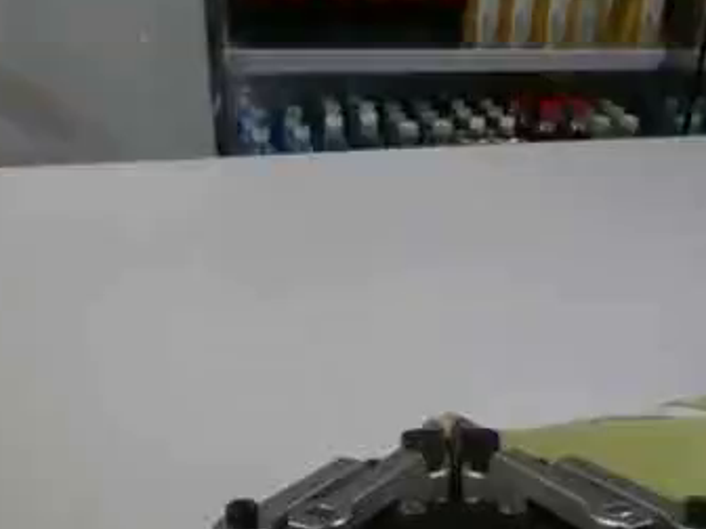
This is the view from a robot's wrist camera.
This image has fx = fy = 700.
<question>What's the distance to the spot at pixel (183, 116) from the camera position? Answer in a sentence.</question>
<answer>The distance between the lens and the spot at pixel (183, 116) is 183.8 cm.</answer>
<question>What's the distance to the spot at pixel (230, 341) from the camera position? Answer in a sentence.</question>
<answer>The distance between the lens and the spot at pixel (230, 341) is 35.9 cm.</answer>
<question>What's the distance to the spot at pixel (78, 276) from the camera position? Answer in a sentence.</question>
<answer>The distance between the lens and the spot at pixel (78, 276) is 41.5 cm.</answer>
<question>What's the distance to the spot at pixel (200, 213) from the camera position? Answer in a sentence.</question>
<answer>The distance between the lens and the spot at pixel (200, 213) is 49.5 cm.</answer>
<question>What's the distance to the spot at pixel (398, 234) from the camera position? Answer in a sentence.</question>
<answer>The distance between the lens and the spot at pixel (398, 234) is 46.9 cm.</answer>
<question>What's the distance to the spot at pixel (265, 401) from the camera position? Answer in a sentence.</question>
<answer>The distance between the lens and the spot at pixel (265, 401) is 31.6 cm.</answer>
